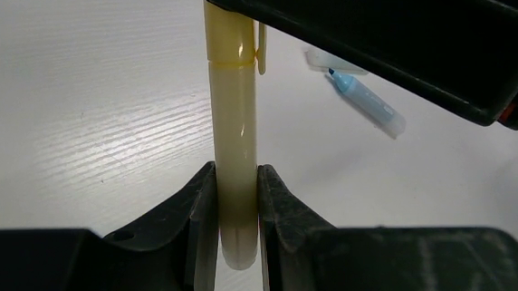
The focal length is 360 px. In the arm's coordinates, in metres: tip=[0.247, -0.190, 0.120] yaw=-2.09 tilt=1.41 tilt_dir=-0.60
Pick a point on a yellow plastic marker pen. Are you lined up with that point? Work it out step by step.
Yellow plastic marker pen: pixel (231, 53)
Going straight down, the gripper lands at: (239, 169)
Gap right in the picture: about -0.025 m
Gap up in the picture: about 0.012 m
Picture right, in the arm's axes = (cos(yaw), sin(yaw)) = (cos(-2.09), sin(-2.09)) = (-0.496, -0.868)
Picture up, in the arm's axes = (-sin(yaw), cos(yaw)) = (0.868, -0.496)
Move = gap right * picture right + gap up * picture up = -0.025 * (-0.496, -0.868) + 0.012 * (0.868, -0.496) = (0.023, 0.016) m
Target = tip + move = (0.247, -0.190) + (0.023, 0.016) = (0.270, -0.174) m
Distance to move = sqrt(0.023^2 + 0.016^2) = 0.028 m
Lined up (within 0.02 m)? 0.028 >= 0.02, so no
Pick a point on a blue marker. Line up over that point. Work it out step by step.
Blue marker: pixel (350, 87)
Going straight down, the gripper lands at: (239, 169)
Gap right in the picture: about 0.164 m
Gap up in the picture: about 0.156 m
Picture right, in the arm's axes = (cos(yaw), sin(yaw)) = (cos(-2.09), sin(-2.09)) = (-0.496, -0.868)
Picture up, in the arm's axes = (-sin(yaw), cos(yaw)) = (0.868, -0.496)
Move = gap right * picture right + gap up * picture up = 0.164 * (-0.496, -0.868) + 0.156 * (0.868, -0.496) = (0.054, -0.220) m
Target = tip + move = (0.247, -0.190) + (0.054, -0.220) = (0.301, -0.410) m
Distance to move = sqrt(0.054^2 + (-0.220)^2) = 0.227 m
Already lined up (within 0.02 m)? 0.227 >= 0.02, so no
